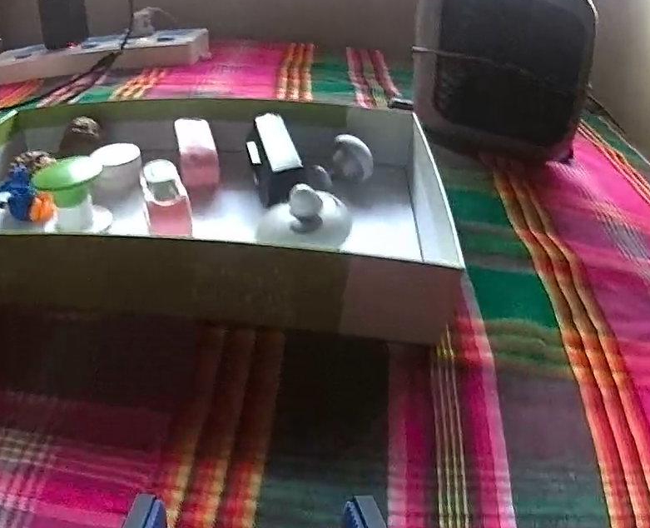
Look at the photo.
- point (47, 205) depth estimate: 22.5 cm
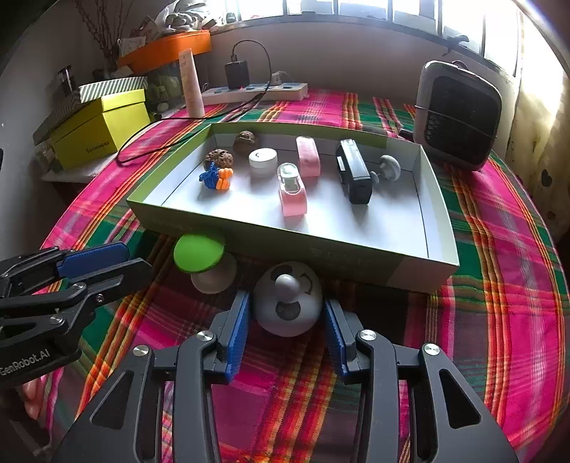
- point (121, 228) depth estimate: 18.2 cm
